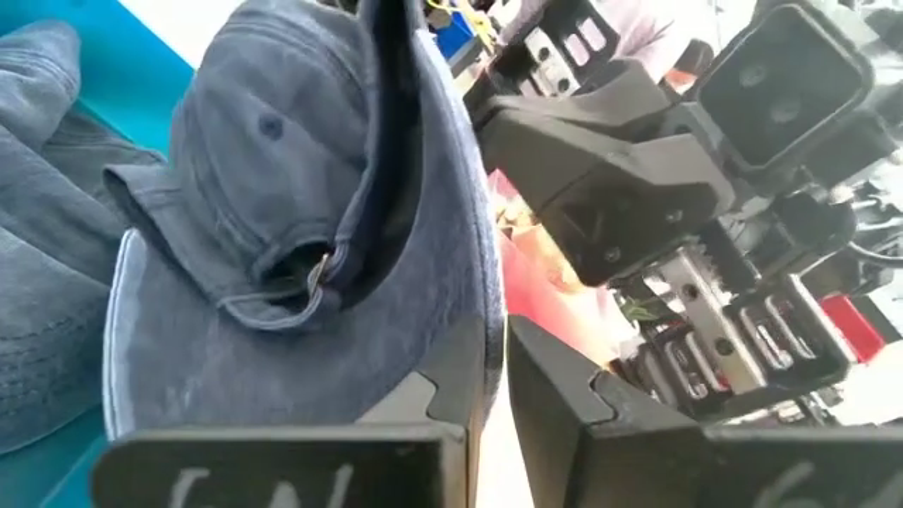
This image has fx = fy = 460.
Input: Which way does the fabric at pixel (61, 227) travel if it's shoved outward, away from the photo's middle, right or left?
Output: left
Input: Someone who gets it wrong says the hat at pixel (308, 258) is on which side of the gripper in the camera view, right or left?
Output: right
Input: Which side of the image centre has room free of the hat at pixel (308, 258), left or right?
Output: right
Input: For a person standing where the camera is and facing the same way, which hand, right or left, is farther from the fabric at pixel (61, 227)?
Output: right
